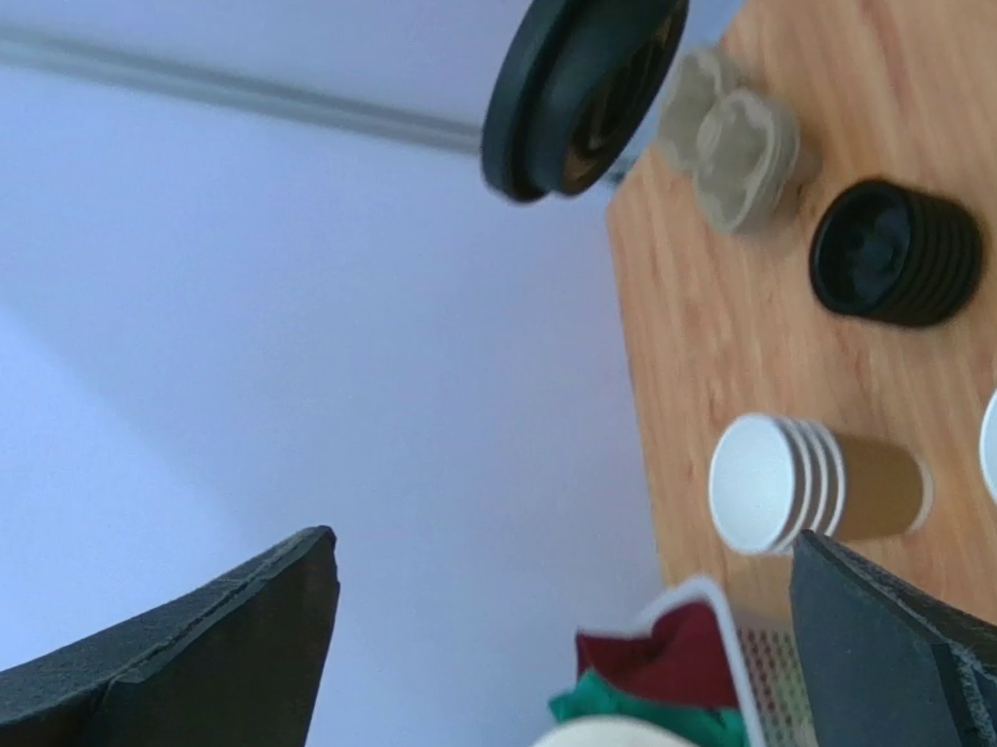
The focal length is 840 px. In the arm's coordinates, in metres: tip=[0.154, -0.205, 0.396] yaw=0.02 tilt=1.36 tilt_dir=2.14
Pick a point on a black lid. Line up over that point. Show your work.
Black lid: at (593, 45)
Where the gripper would land: right of the picture
Gap right in the picture ≈ -0.042 m
Gap up in the picture ≈ 0.130 m
Picture right, in the arm's axes = (cos(yaw), sin(yaw)) = (cos(0.02), sin(0.02)) = (1.000, 0.020)
Picture up, in the arm's axes = (-sin(yaw), cos(yaw)) = (-0.020, 1.000)
Move = gap right × picture right + gap up × picture up = -0.042 × (1.000, 0.020) + 0.130 × (-0.020, 1.000) = (-0.045, 0.129) m
New position = tip + move = (0.154, -0.205) + (-0.045, 0.129) = (0.109, -0.076) m
Distance to move = √((-0.045)² + 0.129²) = 0.137 m
Lined up before moving (within 0.02 m)? 0.137 ≥ 0.02, so no
